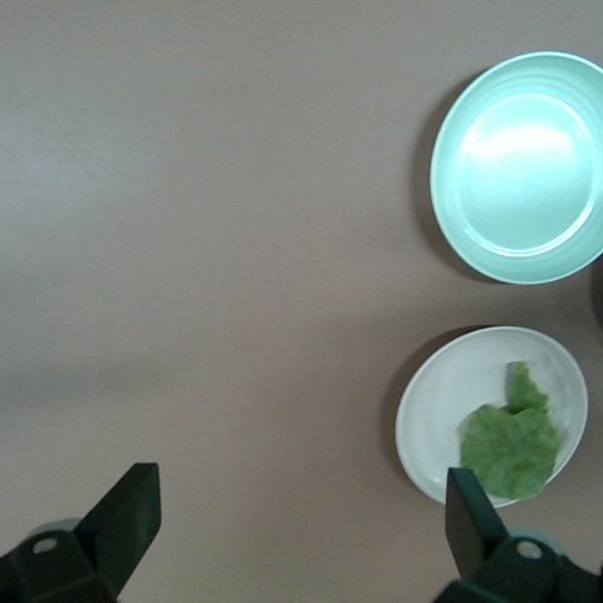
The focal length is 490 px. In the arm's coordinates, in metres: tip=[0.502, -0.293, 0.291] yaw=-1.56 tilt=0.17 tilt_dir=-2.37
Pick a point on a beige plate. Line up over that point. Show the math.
Beige plate: at (439, 410)
Spot straight below the gripper: (284, 307)
Offset right in the image ≈ 0.152 m
Offset up in the image ≈ -0.115 m
Image right, in the arm's axes = (cos(yaw), sin(yaw)) = (cos(-1.56), sin(-1.56)) = (0.011, -1.000)
Image up, in the arm's axes = (-sin(yaw), cos(yaw)) = (1.000, 0.011)
Move = offset right × image right + offset up × image up = 0.152 × (0.011, -1.000) + (-0.115) × (1.000, 0.011) = (-0.113, -0.153) m
Target = tip + move = (0.502, -0.293) + (-0.113, -0.153) = (0.389, -0.446) m
Distance to move = √((-0.113)² + (-0.153)²) = 0.190 m
Lined up already (within 0.02 m)? 0.190 ≥ 0.02, so no
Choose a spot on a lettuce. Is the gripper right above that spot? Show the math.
Lettuce: at (511, 442)
Spot straight below the gripper: (284, 307)
Offset right in the image ≈ 0.226 m
Offset up in the image ≈ -0.151 m
Image right, in the arm's axes = (cos(yaw), sin(yaw)) = (cos(-1.56), sin(-1.56)) = (0.011, -1.000)
Image up, in the arm's axes = (-sin(yaw), cos(yaw)) = (1.000, 0.011)
Move = offset right × image right + offset up × image up = 0.226 × (0.011, -1.000) + (-0.151) × (1.000, 0.011) = (-0.149, -0.228) m
Target = tip + move = (0.502, -0.293) + (-0.149, -0.228) = (0.353, -0.521) m
Distance to move = √((-0.149)² + (-0.228)²) = 0.272 m
Lined up (within 0.02 m)? 0.272 ≥ 0.02, so no
